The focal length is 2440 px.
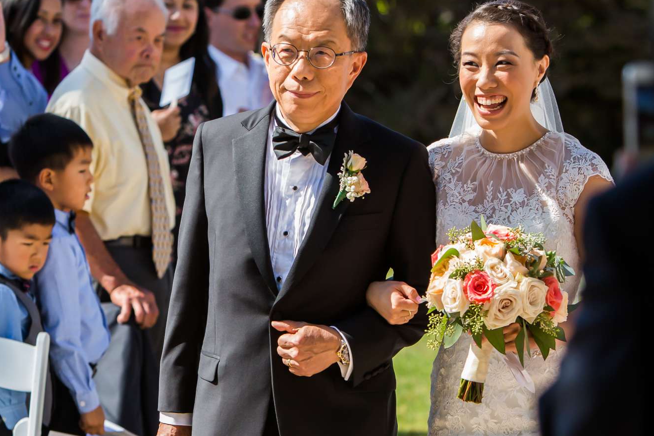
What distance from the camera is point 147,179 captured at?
449 inches

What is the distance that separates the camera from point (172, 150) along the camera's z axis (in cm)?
1298

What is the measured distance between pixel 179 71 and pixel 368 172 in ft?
19.2

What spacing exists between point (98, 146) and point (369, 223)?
404cm

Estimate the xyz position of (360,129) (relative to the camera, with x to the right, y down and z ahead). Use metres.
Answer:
(0.10, -0.27, 7.53)

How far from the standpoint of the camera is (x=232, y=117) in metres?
7.75

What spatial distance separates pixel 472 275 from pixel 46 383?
235 centimetres

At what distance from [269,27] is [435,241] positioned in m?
0.95

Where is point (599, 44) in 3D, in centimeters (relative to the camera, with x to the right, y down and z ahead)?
(303, -193, 2721)

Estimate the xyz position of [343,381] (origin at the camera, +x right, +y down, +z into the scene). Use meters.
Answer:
(0.05, 0.49, 7.31)

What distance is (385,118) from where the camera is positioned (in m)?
27.9

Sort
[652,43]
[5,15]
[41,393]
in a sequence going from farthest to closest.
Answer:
[5,15] → [41,393] → [652,43]

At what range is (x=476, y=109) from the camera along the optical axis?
836 cm

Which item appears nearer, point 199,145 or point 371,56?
point 199,145

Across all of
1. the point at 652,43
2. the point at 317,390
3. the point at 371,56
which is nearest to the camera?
the point at 652,43

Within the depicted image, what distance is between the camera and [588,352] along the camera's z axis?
2.88m

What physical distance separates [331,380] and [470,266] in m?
0.54

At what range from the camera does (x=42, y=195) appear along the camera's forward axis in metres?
9.85

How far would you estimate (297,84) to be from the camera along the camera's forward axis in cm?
737

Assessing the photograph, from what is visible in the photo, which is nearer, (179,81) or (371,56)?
(179,81)

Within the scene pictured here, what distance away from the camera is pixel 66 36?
14510 mm

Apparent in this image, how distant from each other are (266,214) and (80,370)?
8.74 feet

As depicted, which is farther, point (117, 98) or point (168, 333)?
point (117, 98)
